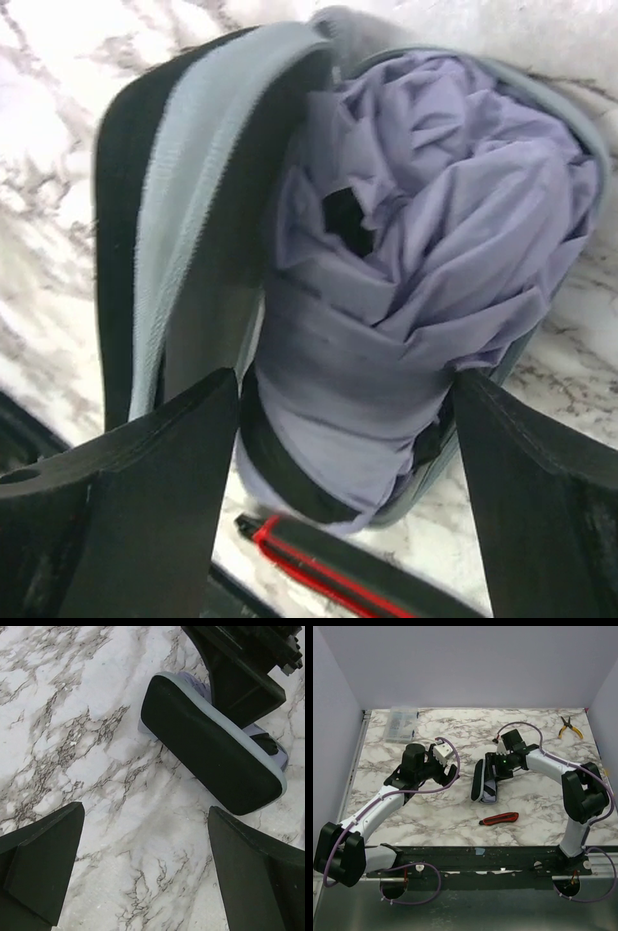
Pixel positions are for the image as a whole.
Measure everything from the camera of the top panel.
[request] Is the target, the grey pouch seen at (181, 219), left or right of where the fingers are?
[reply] Hmm, left.
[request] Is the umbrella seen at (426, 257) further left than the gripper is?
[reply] nope
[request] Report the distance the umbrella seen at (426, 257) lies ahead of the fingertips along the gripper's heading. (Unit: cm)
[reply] Something like 0.5 cm.
